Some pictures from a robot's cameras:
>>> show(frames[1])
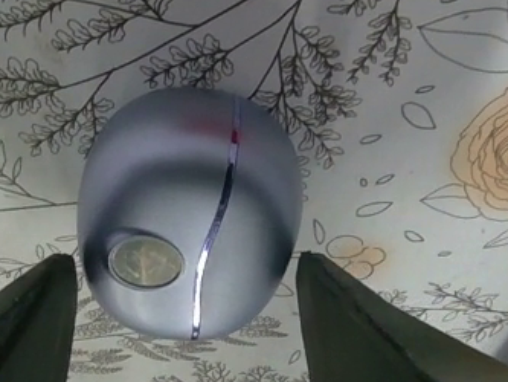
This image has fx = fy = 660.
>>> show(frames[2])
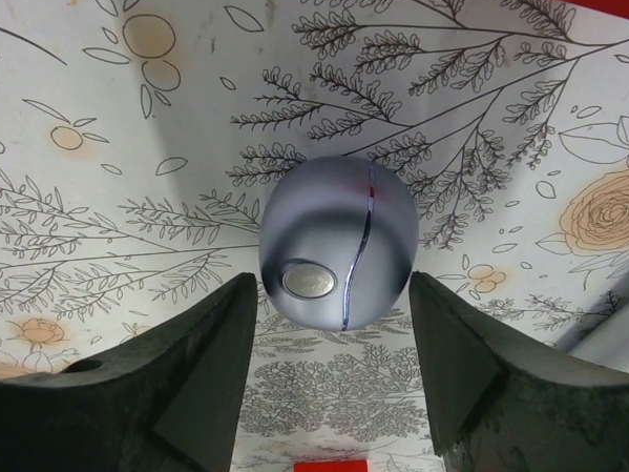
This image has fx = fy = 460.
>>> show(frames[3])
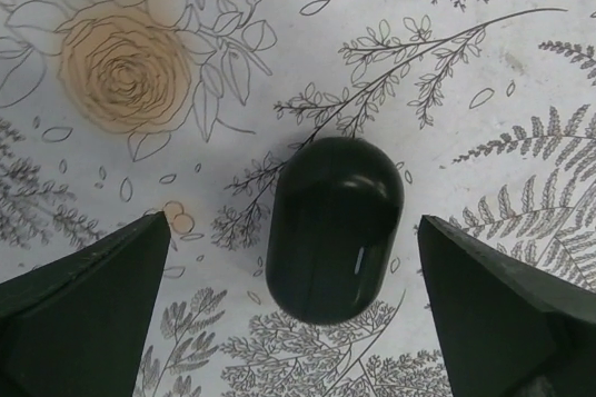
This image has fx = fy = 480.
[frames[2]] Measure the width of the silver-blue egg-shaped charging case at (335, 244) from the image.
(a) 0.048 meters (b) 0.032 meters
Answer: a
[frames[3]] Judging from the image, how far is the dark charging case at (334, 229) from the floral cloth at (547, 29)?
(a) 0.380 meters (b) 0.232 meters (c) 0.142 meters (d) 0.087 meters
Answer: d
